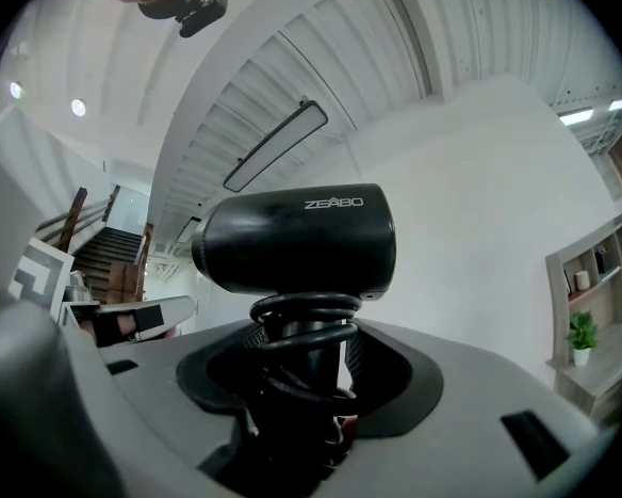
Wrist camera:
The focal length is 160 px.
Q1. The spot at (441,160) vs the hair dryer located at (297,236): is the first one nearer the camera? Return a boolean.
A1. False

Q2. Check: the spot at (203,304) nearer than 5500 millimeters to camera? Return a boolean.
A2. True

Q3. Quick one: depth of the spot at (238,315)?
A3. 200.1 centimeters.

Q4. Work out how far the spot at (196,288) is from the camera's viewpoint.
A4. 332.3 centimeters.

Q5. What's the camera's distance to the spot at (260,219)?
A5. 8.9 centimeters.

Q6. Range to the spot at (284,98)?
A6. 99.4 centimeters.

